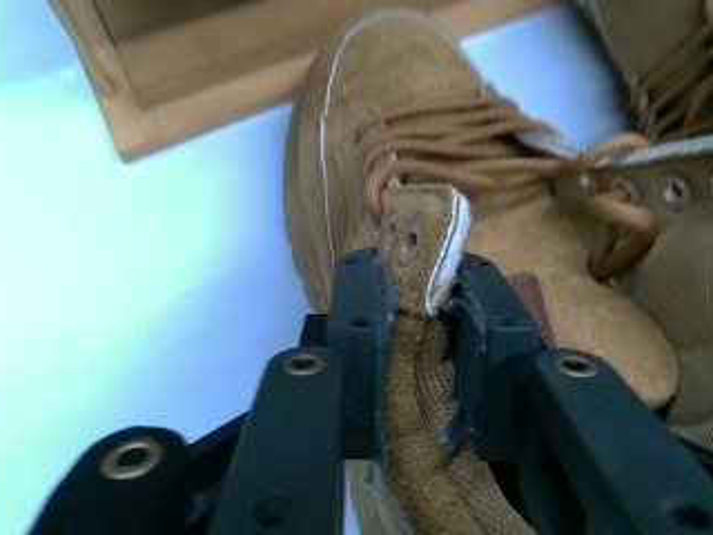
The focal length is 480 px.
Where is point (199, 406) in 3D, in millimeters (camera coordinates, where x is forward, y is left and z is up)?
(215, 69, -62)

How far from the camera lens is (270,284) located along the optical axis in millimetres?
238

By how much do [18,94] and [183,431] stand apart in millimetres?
210

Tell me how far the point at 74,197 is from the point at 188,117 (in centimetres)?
7.1

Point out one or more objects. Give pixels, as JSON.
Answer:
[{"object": "laces", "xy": [457, 139]}]

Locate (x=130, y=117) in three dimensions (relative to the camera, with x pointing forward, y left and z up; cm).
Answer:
(26.0, 12.1, 8.1)

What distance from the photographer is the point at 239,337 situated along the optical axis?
0.746 feet

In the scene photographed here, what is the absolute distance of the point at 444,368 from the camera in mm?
91

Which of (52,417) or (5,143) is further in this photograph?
(5,143)

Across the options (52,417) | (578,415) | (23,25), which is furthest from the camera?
(23,25)

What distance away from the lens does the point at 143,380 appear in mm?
217

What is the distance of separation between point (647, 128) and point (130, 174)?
28.5 cm

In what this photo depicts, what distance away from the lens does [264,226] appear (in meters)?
0.250

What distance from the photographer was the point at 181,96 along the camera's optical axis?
269 mm

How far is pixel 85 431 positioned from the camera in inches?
8.18

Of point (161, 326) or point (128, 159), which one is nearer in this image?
point (161, 326)

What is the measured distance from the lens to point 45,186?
25.0 cm

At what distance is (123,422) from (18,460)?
0.042m
